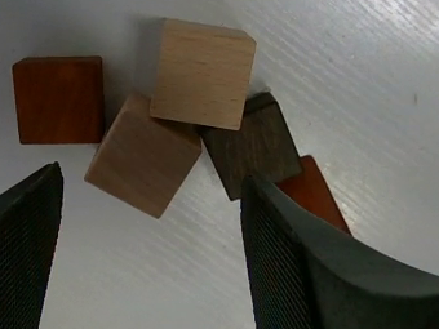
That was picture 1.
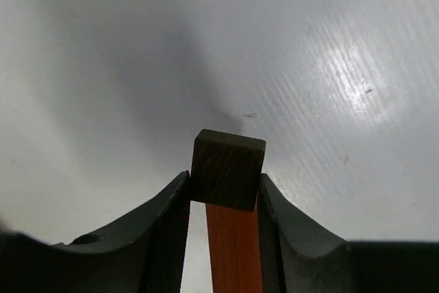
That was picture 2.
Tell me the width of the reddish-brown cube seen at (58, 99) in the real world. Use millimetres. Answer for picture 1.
Something like 31 mm.
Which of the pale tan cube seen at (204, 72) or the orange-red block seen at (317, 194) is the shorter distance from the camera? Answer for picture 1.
Looks like the pale tan cube.
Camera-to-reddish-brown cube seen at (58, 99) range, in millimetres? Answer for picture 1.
Approximately 177 mm.
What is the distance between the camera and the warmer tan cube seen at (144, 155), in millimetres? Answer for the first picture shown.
168 mm or so.
